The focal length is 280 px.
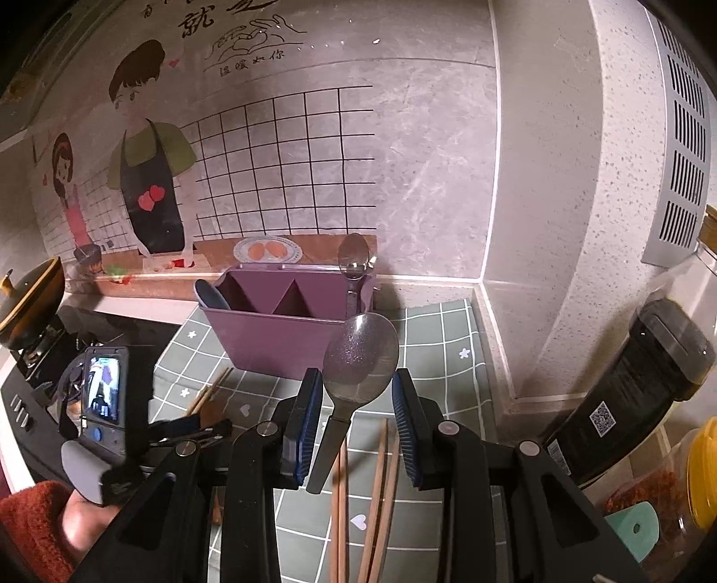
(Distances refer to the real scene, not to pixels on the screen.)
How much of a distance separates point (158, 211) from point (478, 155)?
1.634ft

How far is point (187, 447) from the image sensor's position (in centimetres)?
6.3

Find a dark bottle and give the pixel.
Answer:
[641, 386]

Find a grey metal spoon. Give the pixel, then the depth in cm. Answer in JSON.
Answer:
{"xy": [361, 359], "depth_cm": 11.2}

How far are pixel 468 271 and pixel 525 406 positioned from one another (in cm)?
20.7

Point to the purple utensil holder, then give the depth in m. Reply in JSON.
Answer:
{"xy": [278, 337], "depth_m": 0.268}

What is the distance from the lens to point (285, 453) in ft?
0.231

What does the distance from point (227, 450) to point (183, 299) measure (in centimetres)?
49.9

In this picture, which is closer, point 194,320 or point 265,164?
point 265,164

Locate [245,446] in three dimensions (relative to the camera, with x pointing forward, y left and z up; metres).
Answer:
(0.068, 0.033, -0.041)

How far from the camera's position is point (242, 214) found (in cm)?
35.8

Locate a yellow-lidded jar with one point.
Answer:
(704, 476)

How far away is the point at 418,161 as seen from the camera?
0.283 m

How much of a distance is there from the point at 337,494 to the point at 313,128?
385 mm

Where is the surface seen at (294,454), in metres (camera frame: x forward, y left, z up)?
(0.070, 0.018, -0.043)

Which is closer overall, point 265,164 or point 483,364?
point 483,364

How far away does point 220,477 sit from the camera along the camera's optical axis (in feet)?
0.200

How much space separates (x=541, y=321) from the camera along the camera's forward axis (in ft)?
0.590

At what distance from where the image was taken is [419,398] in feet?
0.317

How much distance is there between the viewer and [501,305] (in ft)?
0.914

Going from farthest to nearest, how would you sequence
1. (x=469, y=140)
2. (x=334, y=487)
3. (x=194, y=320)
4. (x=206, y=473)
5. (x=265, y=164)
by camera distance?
(x=194, y=320)
(x=265, y=164)
(x=469, y=140)
(x=334, y=487)
(x=206, y=473)
